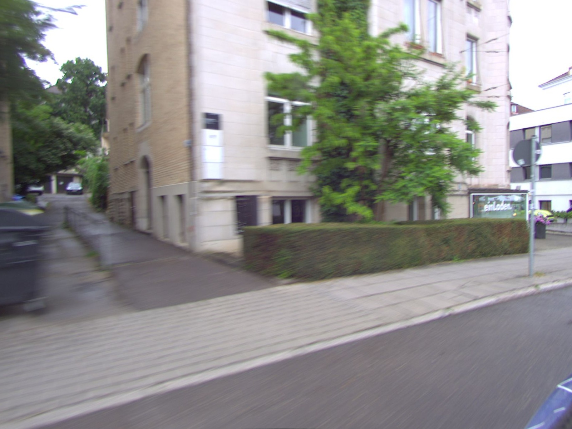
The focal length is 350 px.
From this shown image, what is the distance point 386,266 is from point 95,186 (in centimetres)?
2938

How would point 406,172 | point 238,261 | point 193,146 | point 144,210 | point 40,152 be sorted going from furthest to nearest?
1. point 40,152
2. point 144,210
3. point 193,146
4. point 406,172
5. point 238,261

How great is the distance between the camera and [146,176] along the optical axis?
15600 mm

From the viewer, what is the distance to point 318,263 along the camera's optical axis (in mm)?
6824

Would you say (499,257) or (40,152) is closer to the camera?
(499,257)

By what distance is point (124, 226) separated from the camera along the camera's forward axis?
702 inches

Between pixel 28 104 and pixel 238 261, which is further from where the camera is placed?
pixel 238 261

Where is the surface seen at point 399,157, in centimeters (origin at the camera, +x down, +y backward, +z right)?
(-158, -1025, 327)

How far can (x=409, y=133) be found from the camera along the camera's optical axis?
29.6ft

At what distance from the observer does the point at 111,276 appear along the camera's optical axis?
7.48 meters

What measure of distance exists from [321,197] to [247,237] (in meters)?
3.01

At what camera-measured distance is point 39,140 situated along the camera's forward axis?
29.2m

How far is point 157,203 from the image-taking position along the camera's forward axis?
13.0 meters

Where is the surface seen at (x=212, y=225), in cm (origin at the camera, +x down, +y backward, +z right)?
(27, -956, -198)

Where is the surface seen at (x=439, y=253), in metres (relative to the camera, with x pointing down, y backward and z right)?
(0.96, -9.15, 3.94)

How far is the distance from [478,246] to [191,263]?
7949mm

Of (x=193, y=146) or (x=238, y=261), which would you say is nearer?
(x=238, y=261)

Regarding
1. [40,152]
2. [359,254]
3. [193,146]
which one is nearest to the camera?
[359,254]

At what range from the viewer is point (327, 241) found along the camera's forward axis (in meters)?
6.96

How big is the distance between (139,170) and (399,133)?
36.2 ft

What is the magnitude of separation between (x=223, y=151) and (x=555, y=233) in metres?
19.4

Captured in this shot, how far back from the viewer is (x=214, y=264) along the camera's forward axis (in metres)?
8.25

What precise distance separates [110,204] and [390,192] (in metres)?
17.7
